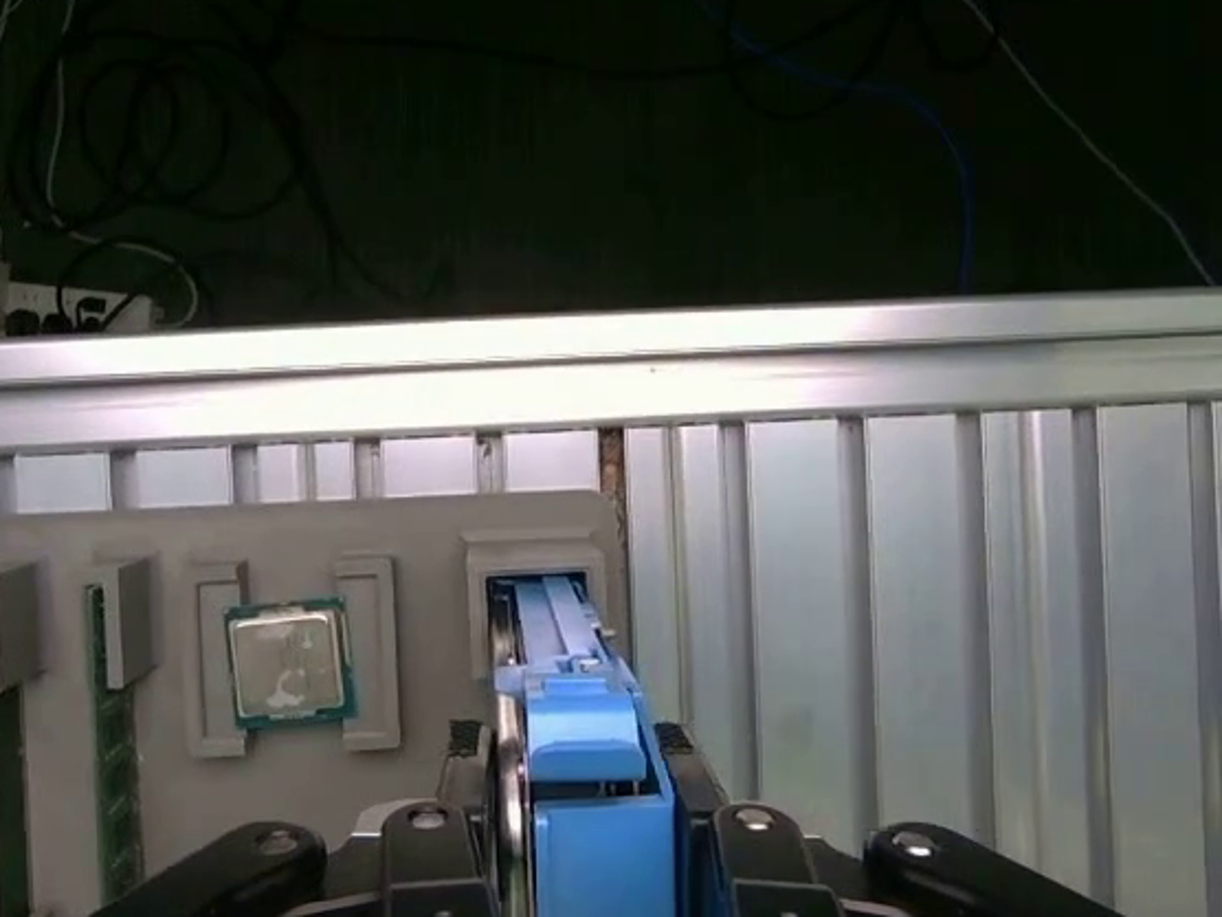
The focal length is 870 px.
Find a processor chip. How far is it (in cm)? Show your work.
Location: (289, 665)
Opposite edges: (229, 671), (347, 657)
Size in pixels = sqrt((347 - 229)**2 + (671 - 657)**2) = 119 px
Actual size ~ 3.6 cm
Depth = focal length * actual size / size in pixels = 870 * 3.6 / 119 = 26.3 cm
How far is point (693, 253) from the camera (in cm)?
110.8
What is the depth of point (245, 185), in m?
1.082
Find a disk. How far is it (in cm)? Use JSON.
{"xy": [515, 827], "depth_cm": 13.0}
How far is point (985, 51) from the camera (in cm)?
112.7
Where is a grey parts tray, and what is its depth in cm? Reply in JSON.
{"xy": [412, 528], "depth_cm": 27.3}
